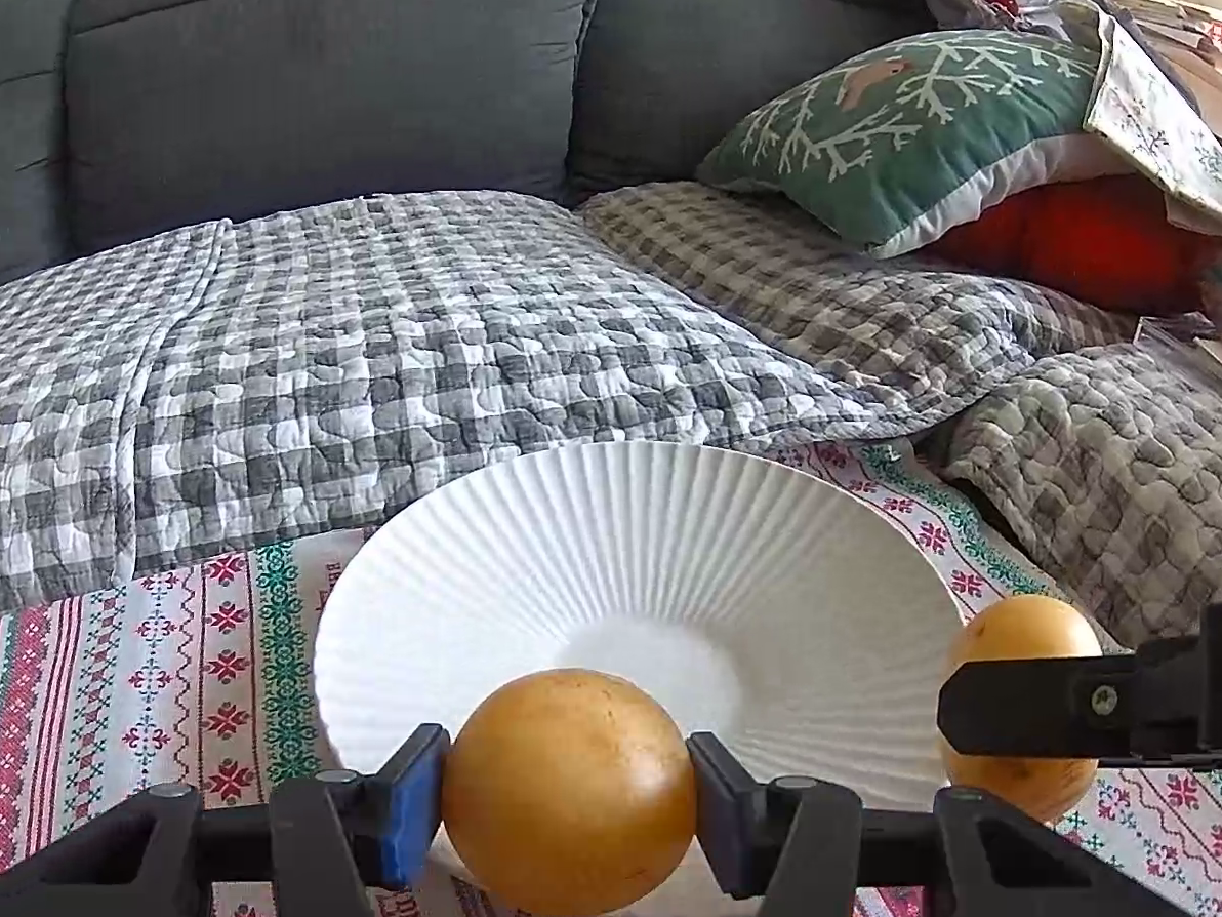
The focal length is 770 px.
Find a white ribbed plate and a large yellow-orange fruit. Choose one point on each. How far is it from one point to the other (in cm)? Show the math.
White ribbed plate: pixel (728, 582), depth: about 28.9 cm
Large yellow-orange fruit: pixel (568, 790), depth: about 12.4 cm
Offset in the image plane: about 7.0 cm
Depth offset = 28.9 - 12.4 = 16.5 cm
Distance = sqrt(offset in the image plane^2 + depth offset^2) = sqrt(7.0^2 + 16.5^2) = 17.9 cm
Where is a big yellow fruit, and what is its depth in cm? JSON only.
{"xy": [1029, 624], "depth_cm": 14.0}
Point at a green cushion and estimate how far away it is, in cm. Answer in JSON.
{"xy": [915, 132], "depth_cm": 41.5}
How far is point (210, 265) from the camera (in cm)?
54.1
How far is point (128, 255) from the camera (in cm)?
60.0
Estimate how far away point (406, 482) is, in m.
0.331
